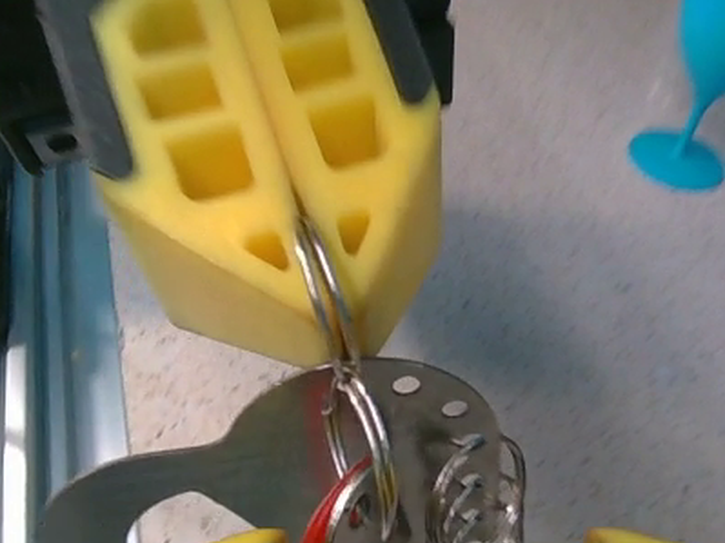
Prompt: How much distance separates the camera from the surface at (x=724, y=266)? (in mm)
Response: Depth: 449 millimetres.

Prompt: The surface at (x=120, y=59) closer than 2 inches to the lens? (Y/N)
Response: N

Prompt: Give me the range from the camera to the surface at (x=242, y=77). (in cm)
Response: The camera is 10.6 centimetres from the surface at (x=242, y=77).

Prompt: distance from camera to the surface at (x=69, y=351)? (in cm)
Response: Looks like 39.1 centimetres.

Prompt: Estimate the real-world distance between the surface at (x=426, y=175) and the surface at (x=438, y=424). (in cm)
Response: The distance is about 3.7 centimetres.

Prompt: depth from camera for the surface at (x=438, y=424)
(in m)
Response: The surface at (x=438, y=424) sits about 0.106 metres away.

